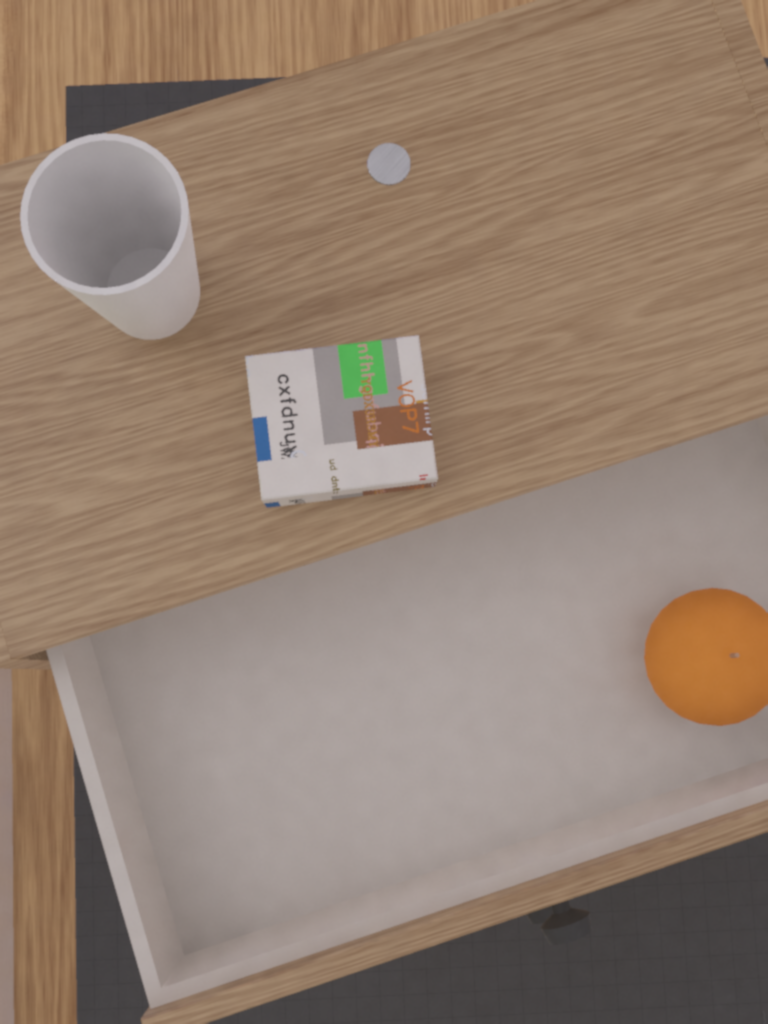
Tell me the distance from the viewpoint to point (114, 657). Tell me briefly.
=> Roughly 73.5 centimetres.
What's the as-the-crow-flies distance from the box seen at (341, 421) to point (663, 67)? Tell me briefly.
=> Best guess: 26.3 centimetres.
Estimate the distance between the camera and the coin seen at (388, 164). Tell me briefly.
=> 65.8 centimetres.
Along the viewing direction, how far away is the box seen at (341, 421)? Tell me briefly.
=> 61.2 centimetres, roughly.
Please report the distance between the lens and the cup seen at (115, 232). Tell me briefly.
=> 62.3 centimetres, roughly.
